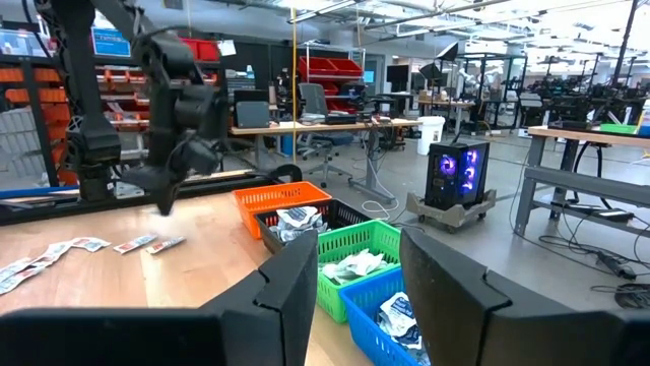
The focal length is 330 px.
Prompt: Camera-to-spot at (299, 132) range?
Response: 2.29 meters

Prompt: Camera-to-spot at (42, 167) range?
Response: 2.11 meters

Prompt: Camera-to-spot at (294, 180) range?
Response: 0.81 meters

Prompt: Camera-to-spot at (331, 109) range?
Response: 3.89 meters

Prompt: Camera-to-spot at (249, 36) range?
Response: 4.54 meters

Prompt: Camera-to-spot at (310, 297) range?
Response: 0.09 meters

